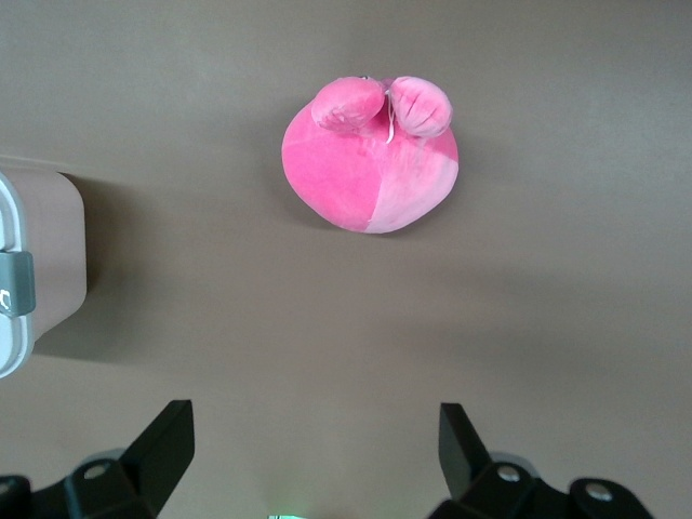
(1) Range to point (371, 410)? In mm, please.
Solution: About 594 mm.
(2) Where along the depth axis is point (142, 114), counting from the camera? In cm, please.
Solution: About 50.8 cm.
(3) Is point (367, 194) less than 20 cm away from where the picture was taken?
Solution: No.
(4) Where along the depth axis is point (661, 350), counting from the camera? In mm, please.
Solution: About 556 mm.
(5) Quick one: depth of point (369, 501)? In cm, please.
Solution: About 63.2 cm.
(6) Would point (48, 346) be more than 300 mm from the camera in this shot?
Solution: Yes.
